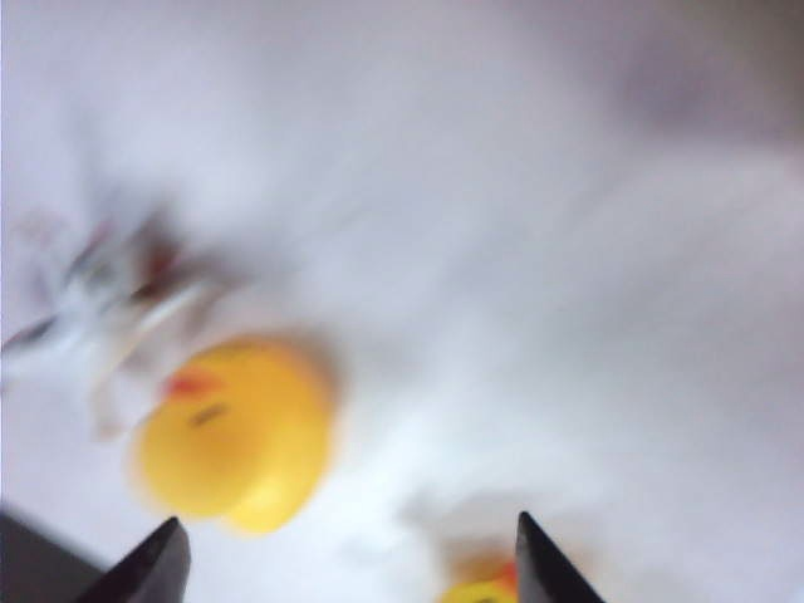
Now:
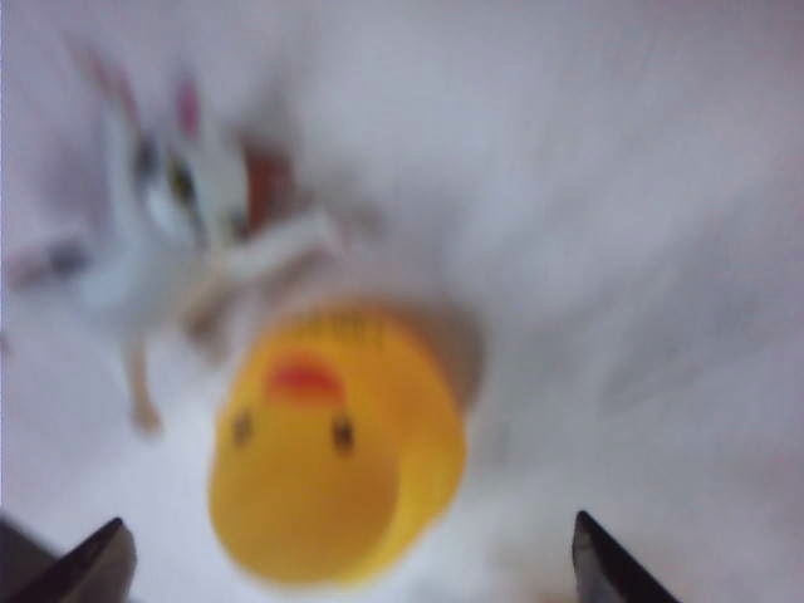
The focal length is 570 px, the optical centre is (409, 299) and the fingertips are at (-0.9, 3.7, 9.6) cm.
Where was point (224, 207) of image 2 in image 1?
[119, 292]
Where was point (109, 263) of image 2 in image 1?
[59, 333]
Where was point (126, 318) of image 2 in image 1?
[75, 363]
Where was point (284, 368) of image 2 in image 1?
[180, 381]
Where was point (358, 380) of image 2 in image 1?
[233, 381]
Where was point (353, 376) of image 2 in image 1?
[230, 379]
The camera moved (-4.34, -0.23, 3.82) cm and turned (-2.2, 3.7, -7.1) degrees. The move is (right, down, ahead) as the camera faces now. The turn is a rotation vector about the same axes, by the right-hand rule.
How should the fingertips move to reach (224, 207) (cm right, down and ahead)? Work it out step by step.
Same point in image 1: (119, 292)
Lens distortion: small
Without the rotation = (119, 292) rotated by (2.2, -3.7, 7.1) degrees = (75, 230)
Disparity in x = 75 - 224 = -149 px
Pixels from centre = 75 - 409 = -334 px
Depth = (focal length × move right - pixels from centre × move ahead) / disparity = (570 × (-4.34) - (-334) × 3.82) / (-149) = (-2473.8 - (-1275.88)) / (-149) = -1197.92 / (-149) = 8.0 cm
Right of the camera = (x - centre x) × depth / focal length = (224 - 409) × 8.0 / 570 = -2.6 cm
Down from the camera = (y - centre y) × depth / focal length = (207 - 299) × 8.0 / 570 = -1.3 cm
From the fingertips = (right, down, depth) - fingertips = (-2.6, -1.3, 8.0) - (-0.9, 3.7, 9.6) = (-1.7, -5.0, -1.6) cm
Between the fingers? no
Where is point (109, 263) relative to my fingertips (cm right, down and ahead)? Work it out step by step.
Same point in image 1: (59, 333)
Lens distortion: small
Without the rotation = (59, 333) rotated by (2.2, -3.7, 7.1) degrees = (6, 264)
Disparity in x = 6 - 109 = -103 px
Pixels from centre = 6 - 409 = -403 px
Depth = (focal length × move right - pixels from centre × move ahead) / disparity = (570 × (-4.34) - (-403) × 3.82) / (-103) = (-2473.8 - (-1539.46)) / (-103) = -934.34 / (-103) = 9.1 cm
Right of the camera = (x - centre x) × depth / focal length = (109 - 409) × 9.1 / 570 = -4.8 cm
Down from the camera = (y - centre y) × depth / focal length = (263 - 299) × 9.1 / 570 = -0.6 cm
From the fingertips = (right, down, depth) - fingertips = (-4.8, -0.6, 9.1) - (-0.9, 3.7, 9.6) = (-3.9, -4.3, -0.5) cm
Between the fingers? no
